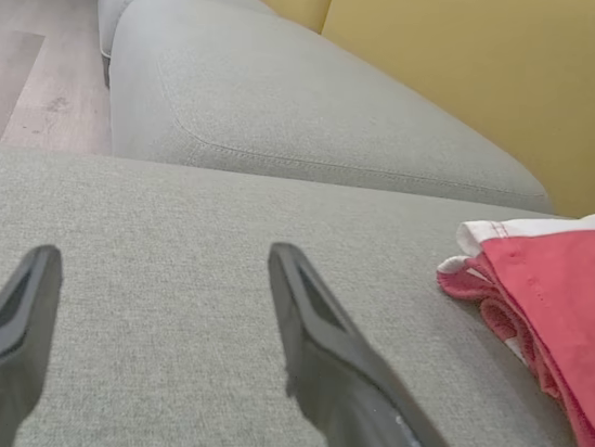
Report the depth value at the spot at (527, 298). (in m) The depth is 0.274m.
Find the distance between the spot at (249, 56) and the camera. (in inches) It's 35.9in away.
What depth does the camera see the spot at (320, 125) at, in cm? About 70.5cm from the camera.
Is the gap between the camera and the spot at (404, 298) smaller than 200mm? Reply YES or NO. NO
